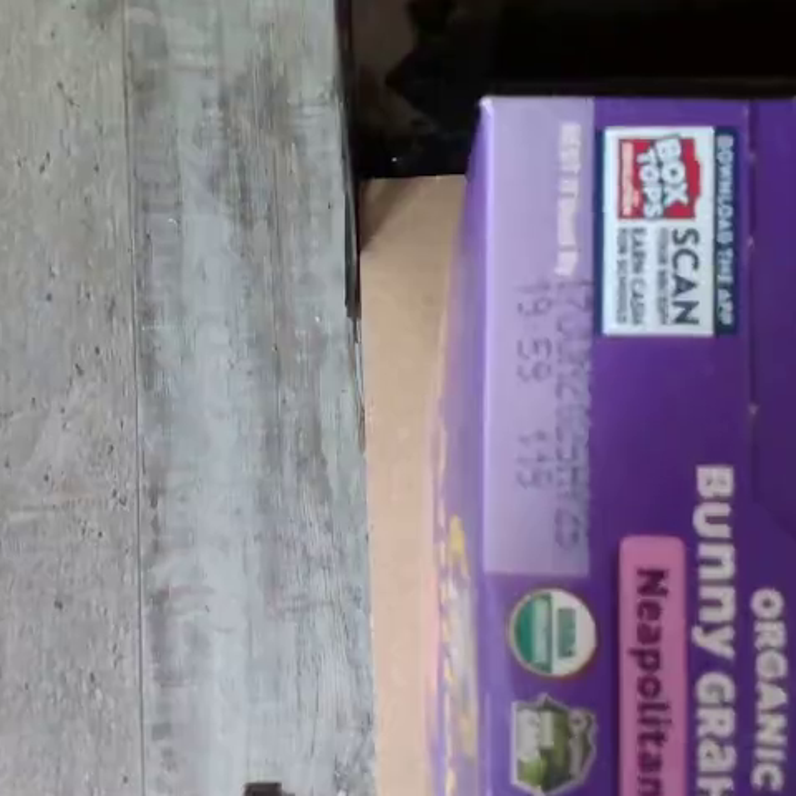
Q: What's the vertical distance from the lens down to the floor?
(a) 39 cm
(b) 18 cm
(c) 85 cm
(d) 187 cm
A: a
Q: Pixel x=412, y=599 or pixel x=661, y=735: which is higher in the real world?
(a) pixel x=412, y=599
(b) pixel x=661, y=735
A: b
